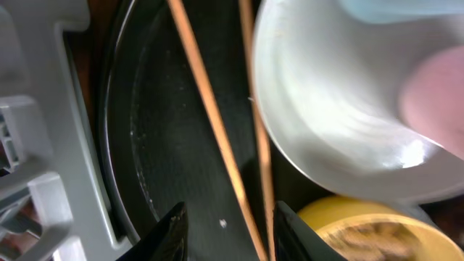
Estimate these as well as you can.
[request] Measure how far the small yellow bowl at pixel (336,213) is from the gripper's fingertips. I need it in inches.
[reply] 3.5
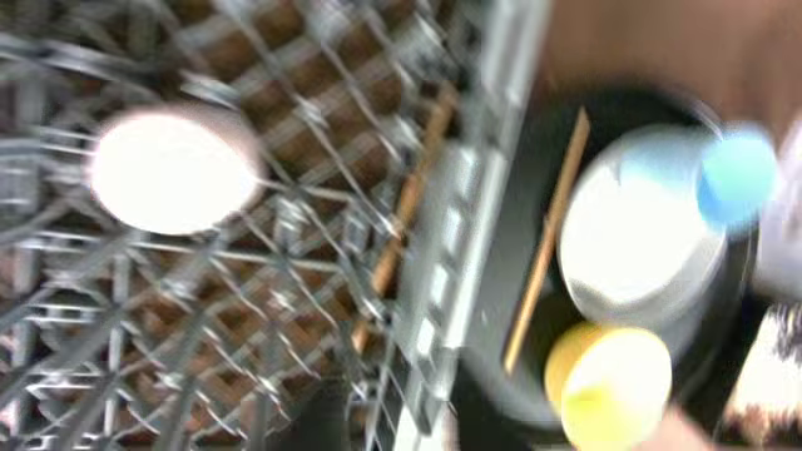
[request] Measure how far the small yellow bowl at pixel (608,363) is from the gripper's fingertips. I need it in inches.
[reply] 15.6
